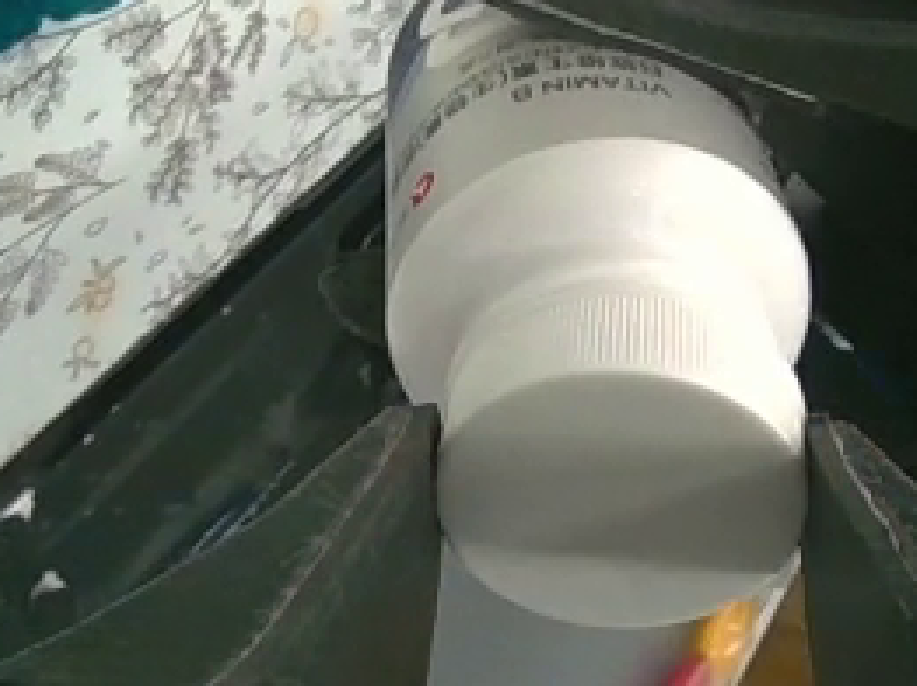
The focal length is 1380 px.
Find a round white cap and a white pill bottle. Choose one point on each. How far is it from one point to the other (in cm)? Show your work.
Round white cap: at (617, 460), depth: about 13.6 cm
White pill bottle: at (596, 246), depth: about 14.5 cm
Difference in the image plane: about 2.1 cm
Depth difference = 14.5 - 13.6 = 0.9 cm
Total distance = sqrt(difference in the image plane^2 + depth difference^2) = sqrt(2.1^2 + 0.9^2) = 2.3 cm
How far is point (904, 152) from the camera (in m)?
0.212
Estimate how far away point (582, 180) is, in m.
0.148
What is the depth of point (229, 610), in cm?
8.9
